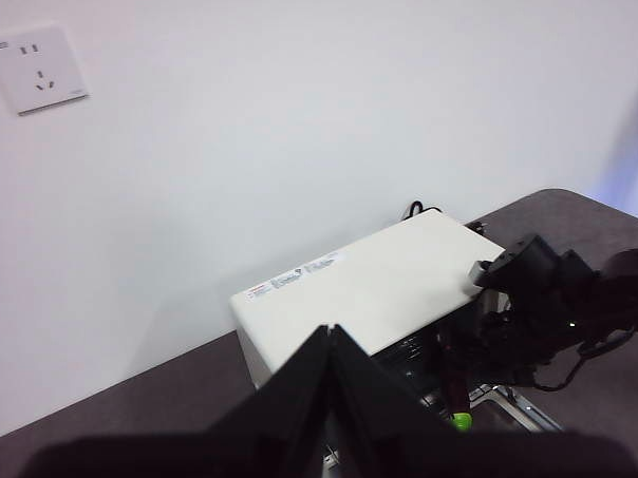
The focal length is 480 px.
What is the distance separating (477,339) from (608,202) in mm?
992

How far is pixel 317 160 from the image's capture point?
2.776 feet

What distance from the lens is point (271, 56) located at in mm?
731

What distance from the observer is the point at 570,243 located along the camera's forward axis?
97.5 centimetres

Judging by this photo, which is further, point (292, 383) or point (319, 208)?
point (319, 208)

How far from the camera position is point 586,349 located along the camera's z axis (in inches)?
17.67

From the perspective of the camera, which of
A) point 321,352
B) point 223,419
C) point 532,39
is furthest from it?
point 532,39

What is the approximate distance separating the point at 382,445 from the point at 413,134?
0.900 meters

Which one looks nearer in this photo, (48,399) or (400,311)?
(400,311)

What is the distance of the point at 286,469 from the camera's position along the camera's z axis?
72 mm

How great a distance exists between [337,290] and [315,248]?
0.296 m

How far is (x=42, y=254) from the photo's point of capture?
0.703 m

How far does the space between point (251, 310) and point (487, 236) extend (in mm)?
623

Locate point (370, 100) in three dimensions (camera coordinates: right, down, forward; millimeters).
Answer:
(90, -243, 844)

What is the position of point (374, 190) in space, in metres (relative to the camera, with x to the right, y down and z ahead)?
(0.108, -0.095, 0.935)

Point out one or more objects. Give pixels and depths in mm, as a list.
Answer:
- label (297, 276): 676 mm
- oven (374, 281): 641 mm

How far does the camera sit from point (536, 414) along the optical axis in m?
0.619

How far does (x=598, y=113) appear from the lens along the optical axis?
1.146 m
